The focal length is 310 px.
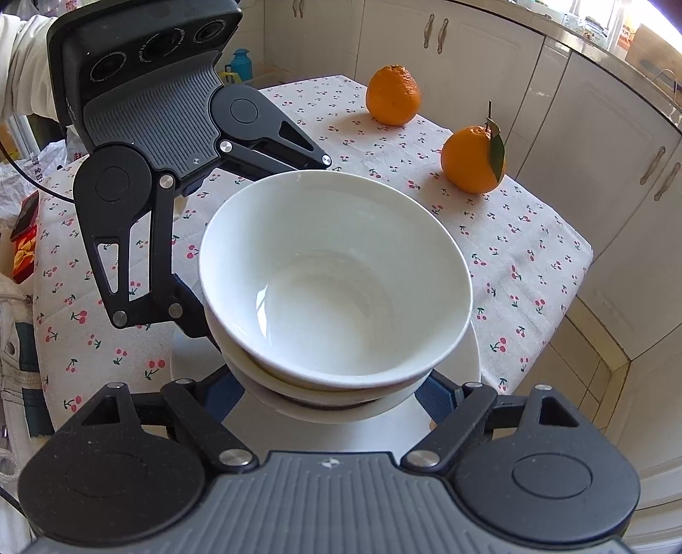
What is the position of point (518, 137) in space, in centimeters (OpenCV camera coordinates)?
(59.5, -49.1, 78.8)

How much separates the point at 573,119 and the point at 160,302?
1027mm

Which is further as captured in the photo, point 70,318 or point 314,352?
point 70,318

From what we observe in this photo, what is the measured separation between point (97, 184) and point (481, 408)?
17.5cm

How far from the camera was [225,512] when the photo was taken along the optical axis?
4.1cm

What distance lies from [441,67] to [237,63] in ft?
3.746

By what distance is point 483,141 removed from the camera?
287 mm

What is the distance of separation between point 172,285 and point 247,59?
1.829 metres

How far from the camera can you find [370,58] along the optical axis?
1.059 metres

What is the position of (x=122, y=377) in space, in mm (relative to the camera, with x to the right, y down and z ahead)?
(-152, 62, 190)

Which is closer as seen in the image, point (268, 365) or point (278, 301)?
point (268, 365)

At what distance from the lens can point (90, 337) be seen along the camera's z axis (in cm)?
20.2

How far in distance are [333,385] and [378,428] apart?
0.117 m

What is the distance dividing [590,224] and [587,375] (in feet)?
1.655

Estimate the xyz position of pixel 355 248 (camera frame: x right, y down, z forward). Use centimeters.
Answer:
(1.2, -2.1, 14.9)

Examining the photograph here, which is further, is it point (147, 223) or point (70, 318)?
point (147, 223)

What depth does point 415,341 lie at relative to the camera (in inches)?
4.60

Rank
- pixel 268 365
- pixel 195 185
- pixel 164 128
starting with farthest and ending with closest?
pixel 195 185, pixel 164 128, pixel 268 365

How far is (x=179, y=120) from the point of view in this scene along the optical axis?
0.136 m

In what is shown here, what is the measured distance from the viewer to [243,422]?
0.171 meters

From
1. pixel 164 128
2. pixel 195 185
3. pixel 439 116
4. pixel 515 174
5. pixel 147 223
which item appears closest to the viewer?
pixel 164 128

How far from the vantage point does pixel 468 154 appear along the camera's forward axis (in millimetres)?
303

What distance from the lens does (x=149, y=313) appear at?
133 millimetres
